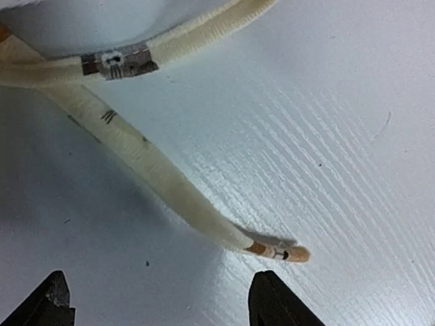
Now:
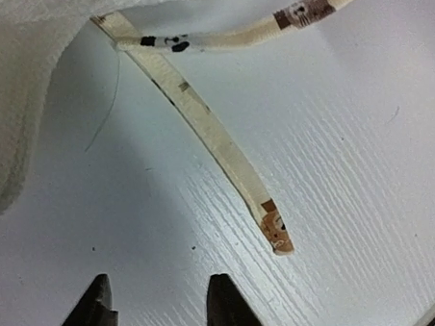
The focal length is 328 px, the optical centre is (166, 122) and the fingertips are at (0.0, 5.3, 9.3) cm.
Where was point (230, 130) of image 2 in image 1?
[180, 165]
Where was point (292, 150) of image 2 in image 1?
[262, 182]
